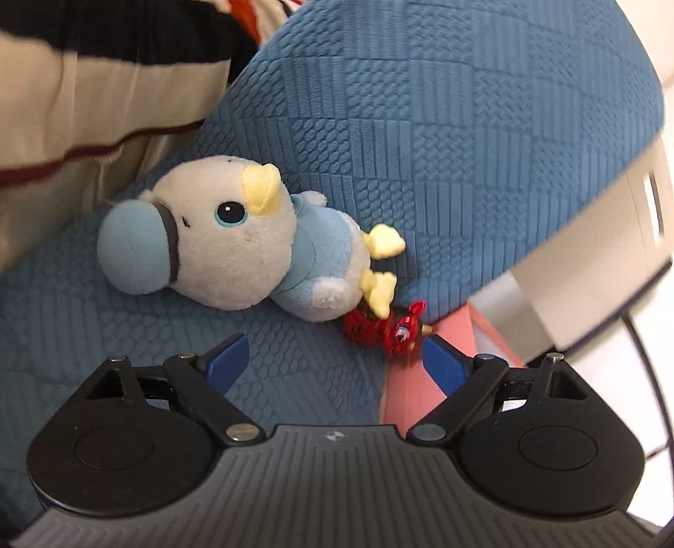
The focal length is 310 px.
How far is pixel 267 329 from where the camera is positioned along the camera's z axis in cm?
29.3

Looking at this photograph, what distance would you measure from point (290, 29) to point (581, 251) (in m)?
0.469

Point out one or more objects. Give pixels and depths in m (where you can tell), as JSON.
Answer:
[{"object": "blue quilted seat", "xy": [295, 363], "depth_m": 0.296}, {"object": "striped bed cover", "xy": [84, 84]}, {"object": "small red toy", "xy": [379, 329], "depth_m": 0.341}]

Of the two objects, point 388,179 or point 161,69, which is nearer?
point 161,69

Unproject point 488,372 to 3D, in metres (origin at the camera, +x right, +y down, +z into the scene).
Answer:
(0.048, 0.030, 0.087)

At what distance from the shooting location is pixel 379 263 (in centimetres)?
37.3

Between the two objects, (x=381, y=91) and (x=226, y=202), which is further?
(x=381, y=91)

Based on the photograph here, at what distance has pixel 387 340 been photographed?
1.089 ft

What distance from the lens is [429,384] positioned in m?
0.339

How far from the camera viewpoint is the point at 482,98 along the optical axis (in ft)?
0.834

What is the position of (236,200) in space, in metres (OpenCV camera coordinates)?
(-0.073, -0.055, 0.215)

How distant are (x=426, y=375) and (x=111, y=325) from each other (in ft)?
1.097

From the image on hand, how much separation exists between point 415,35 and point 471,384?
31.1 centimetres

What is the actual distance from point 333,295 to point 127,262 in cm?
17.2

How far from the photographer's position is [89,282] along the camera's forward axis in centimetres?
20.2

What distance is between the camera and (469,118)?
26.8 cm

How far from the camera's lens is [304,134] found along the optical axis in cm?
31.1

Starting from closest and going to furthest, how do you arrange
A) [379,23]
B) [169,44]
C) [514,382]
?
[514,382], [169,44], [379,23]
